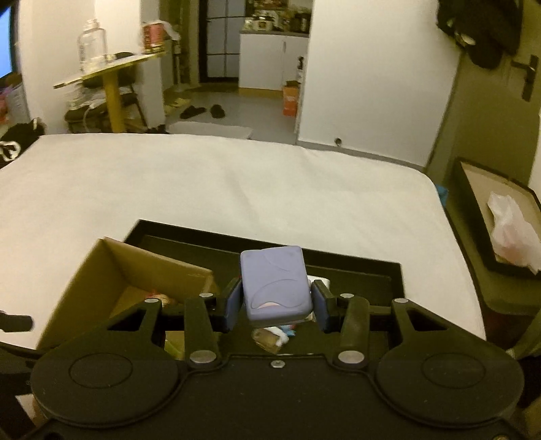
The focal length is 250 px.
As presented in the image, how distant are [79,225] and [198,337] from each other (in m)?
0.481

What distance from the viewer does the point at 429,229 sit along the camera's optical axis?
1.411ft

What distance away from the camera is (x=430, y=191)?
1.729 ft

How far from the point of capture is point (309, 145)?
1547mm

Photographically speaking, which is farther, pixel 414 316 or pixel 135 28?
pixel 135 28

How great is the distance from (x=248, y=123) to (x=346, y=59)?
0.942m

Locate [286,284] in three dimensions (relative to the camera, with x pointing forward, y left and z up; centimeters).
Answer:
(11.7, -0.4, -2.9)

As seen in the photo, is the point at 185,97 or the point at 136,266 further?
the point at 185,97

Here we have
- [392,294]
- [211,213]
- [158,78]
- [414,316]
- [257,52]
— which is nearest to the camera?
[414,316]

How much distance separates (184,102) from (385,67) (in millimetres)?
1845

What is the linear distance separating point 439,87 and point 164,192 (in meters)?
1.523

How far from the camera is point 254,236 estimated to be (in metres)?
0.395

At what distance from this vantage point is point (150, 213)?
418 mm

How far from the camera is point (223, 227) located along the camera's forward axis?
16.00 inches

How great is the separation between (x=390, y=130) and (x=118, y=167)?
1.446 metres

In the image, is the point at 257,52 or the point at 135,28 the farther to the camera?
the point at 257,52

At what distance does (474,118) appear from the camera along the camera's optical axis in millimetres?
506

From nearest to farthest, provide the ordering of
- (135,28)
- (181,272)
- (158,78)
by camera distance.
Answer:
(181,272), (135,28), (158,78)

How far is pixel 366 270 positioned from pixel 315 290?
25.6 centimetres

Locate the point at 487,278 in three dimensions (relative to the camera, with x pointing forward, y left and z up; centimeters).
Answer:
(36.6, -41.4, -10.9)

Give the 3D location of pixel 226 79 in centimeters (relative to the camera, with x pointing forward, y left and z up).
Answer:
(276.0, 65.9, 181.5)

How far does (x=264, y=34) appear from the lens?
1.949 meters

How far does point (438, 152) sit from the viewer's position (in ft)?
4.307
